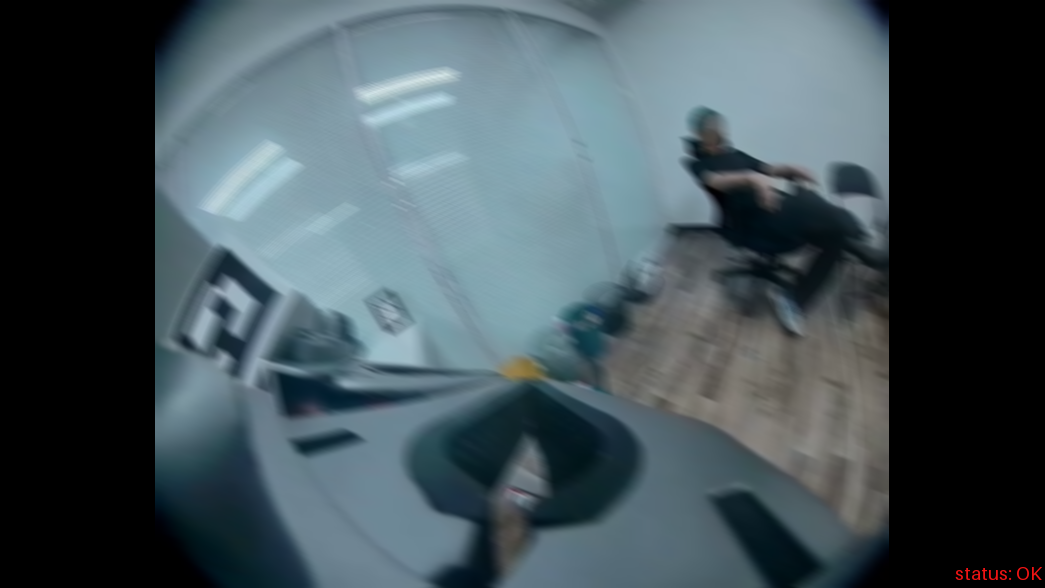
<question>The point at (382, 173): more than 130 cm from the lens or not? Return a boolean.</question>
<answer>false</answer>
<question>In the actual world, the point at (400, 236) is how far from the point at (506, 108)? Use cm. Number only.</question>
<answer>86.2</answer>
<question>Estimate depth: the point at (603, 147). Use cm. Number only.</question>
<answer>114.8</answer>
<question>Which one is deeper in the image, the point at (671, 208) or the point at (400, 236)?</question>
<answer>point at (671, 208)</answer>
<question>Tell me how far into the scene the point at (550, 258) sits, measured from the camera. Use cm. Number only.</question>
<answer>109.2</answer>
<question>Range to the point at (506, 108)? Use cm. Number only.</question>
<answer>79.7</answer>
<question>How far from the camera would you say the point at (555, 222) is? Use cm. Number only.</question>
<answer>106.4</answer>
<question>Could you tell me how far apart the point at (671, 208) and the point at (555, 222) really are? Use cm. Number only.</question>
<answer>169.5</answer>
